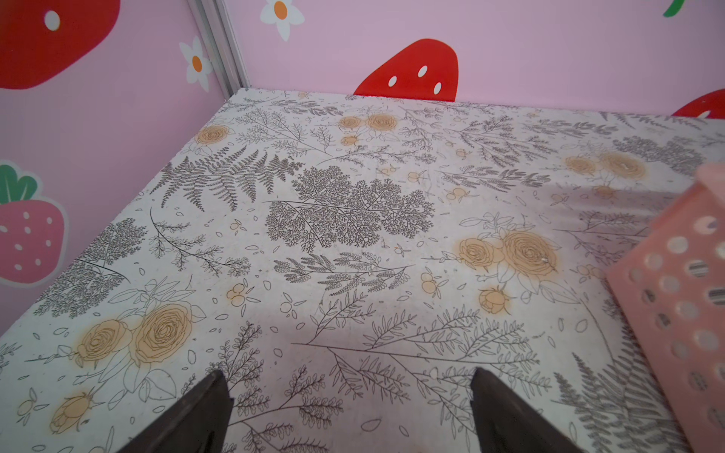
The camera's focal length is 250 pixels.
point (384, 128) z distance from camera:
32.1 cm
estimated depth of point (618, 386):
14.7 cm
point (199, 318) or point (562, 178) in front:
Point (199, 318)
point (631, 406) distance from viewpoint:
14.1 cm
